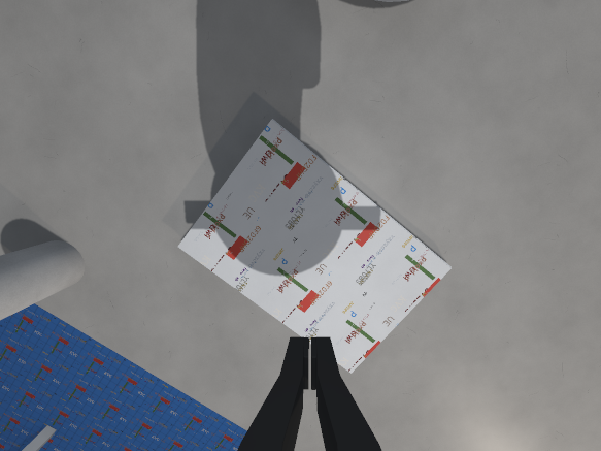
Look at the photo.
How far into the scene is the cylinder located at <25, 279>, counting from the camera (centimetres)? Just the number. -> 19.5
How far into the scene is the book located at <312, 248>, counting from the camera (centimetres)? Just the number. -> 22.1
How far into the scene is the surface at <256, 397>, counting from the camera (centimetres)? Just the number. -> 26.4
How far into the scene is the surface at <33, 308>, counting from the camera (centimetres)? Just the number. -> 124.8
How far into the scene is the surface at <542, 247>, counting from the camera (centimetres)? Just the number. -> 22.4
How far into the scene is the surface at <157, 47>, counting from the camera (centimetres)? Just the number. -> 20.7
